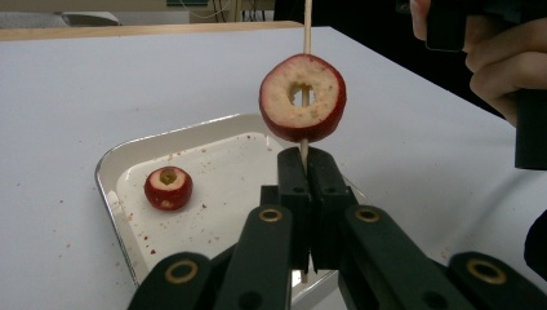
In camera coordinates, the point at (66, 144) has a depth of 8 inches.
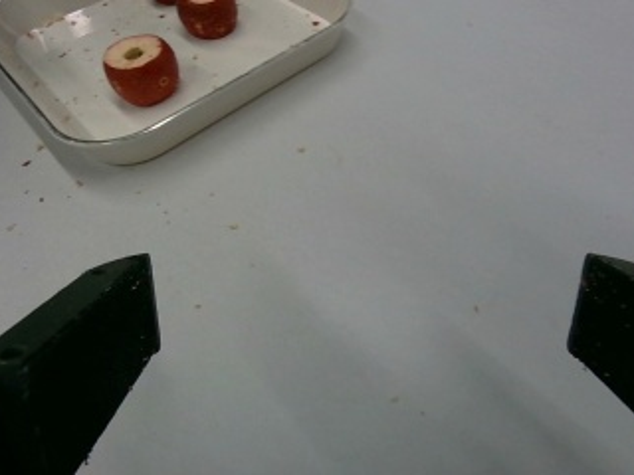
In camera coordinates, the point at (296, 295) has a depth of 5 inches.
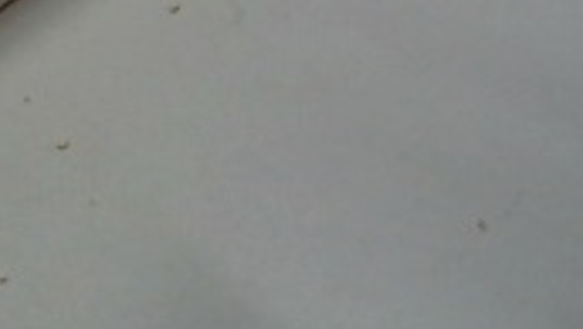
In camera coordinates, the point at (394, 252) has a depth of 5 inches.
